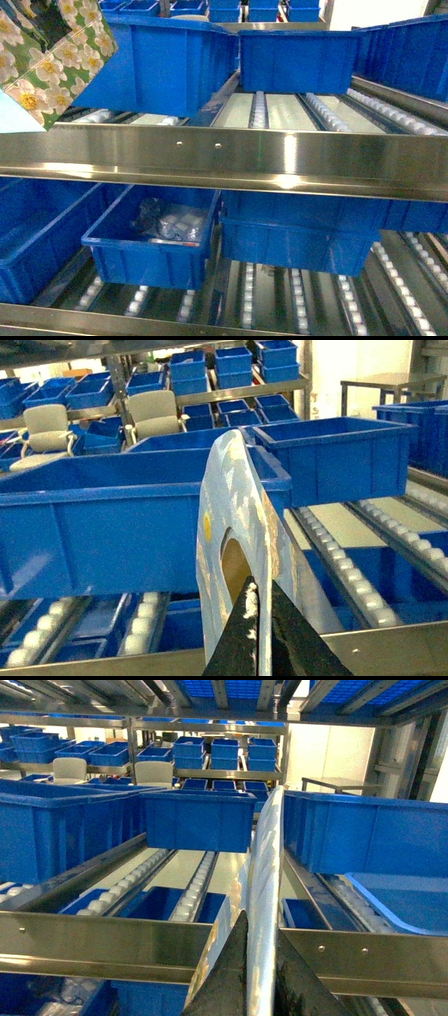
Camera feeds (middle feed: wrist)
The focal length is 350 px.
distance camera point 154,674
About 0.377 m.
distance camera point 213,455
About 0.149 m.
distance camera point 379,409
About 1.154 m.
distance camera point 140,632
About 0.468 m.
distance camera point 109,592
About 0.521 m.
